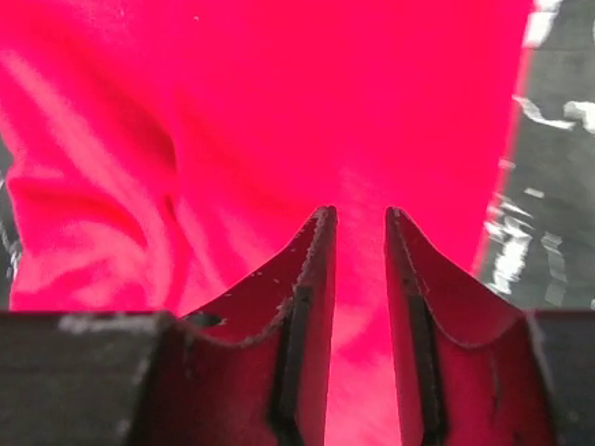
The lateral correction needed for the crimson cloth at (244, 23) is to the left.
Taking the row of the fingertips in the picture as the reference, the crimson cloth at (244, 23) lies above it.
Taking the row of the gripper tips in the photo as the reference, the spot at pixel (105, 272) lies below it.
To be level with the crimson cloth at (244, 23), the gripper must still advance 2.4 inches.
